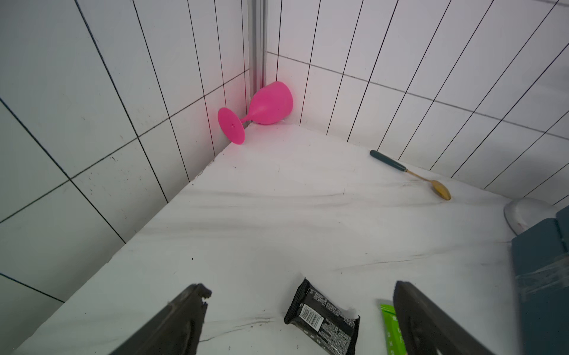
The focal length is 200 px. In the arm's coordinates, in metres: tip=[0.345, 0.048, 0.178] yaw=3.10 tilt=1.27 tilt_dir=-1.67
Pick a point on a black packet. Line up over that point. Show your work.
Black packet: at (313, 313)
Going straight down, the gripper lands at: (265, 347)
Offset right in the picture ≈ 0.050 m
Offset up in the picture ≈ 0.028 m
Picture right, in the arm's axes = (cos(yaw), sin(yaw)) = (cos(3.10), sin(3.10)) = (-0.999, 0.042)
Picture up, in the arm's axes = (-sin(yaw), cos(yaw)) = (-0.042, -0.999)
Move = offset right * picture right + offset up * picture up = 0.050 * (-0.999, 0.042) + 0.028 * (-0.042, -0.999) = (-0.051, -0.026) m
Target = tip + move = (0.345, 0.048) + (-0.051, -0.026) = (0.294, 0.022) m
Length of the move = sqrt((-0.051)^2 + (-0.026)^2) = 0.057 m
Lined up before the move (within 0.02 m)? 0.057 >= 0.02, so no
